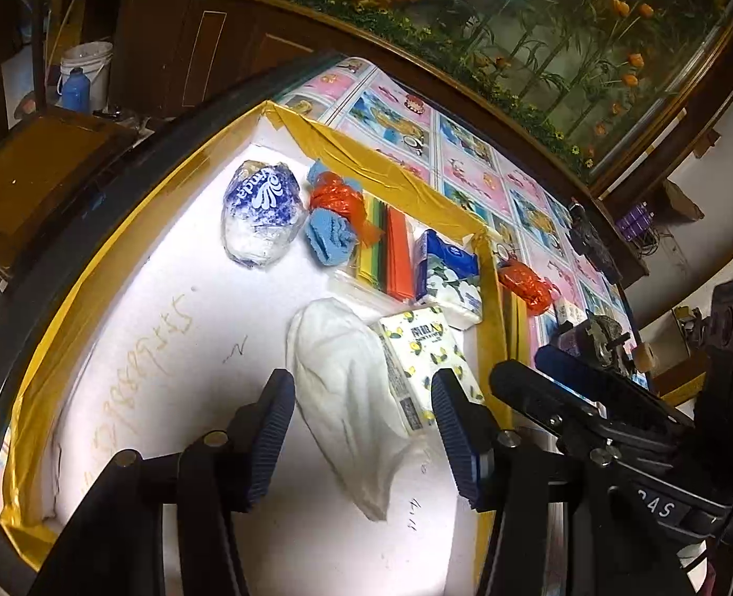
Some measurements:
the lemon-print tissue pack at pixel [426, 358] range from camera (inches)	7.2
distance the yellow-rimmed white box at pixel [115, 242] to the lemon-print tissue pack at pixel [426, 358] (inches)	6.7
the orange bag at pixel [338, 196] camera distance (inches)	8.2
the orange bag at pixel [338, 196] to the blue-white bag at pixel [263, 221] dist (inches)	2.2
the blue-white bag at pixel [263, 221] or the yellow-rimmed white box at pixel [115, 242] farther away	blue-white bag
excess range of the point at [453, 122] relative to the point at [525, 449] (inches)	19.9
